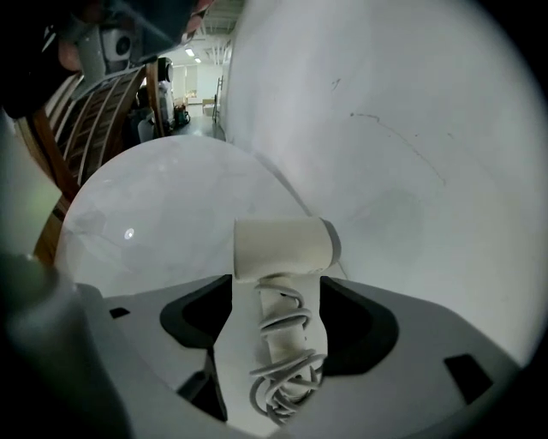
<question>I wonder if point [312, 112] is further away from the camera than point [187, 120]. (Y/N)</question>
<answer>N.</answer>
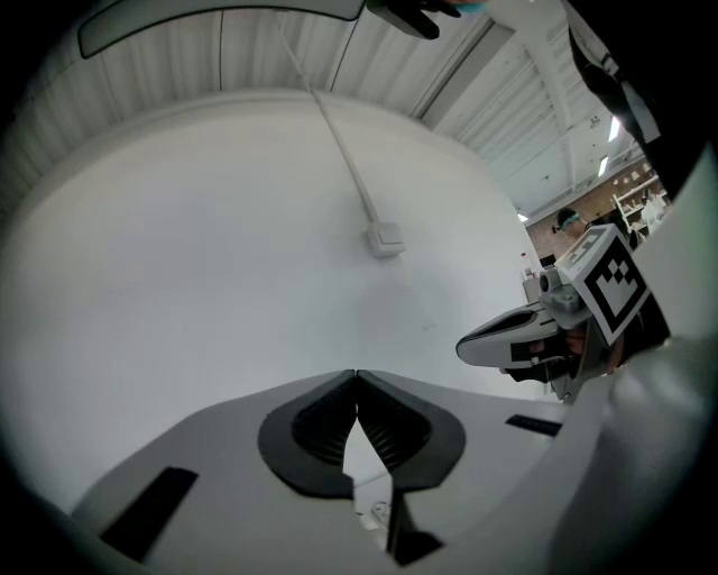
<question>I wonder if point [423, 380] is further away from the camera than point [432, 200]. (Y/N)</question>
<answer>N.</answer>
